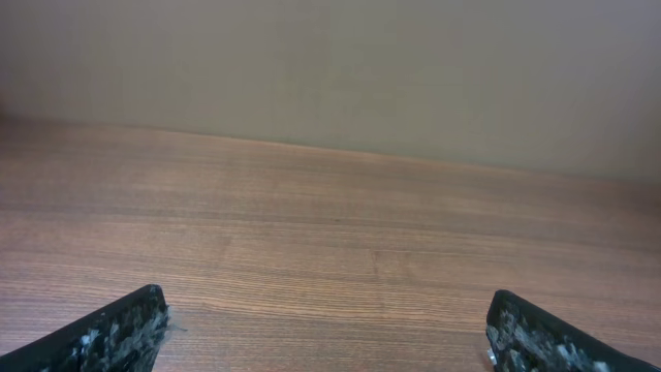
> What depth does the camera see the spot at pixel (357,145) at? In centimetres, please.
63.7 centimetres
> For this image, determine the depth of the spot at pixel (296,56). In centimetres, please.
55.6 centimetres
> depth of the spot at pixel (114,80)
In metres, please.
0.563 metres
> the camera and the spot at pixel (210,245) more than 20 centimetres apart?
yes
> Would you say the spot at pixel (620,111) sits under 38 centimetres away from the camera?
no
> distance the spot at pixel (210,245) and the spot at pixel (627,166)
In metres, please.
0.800 metres
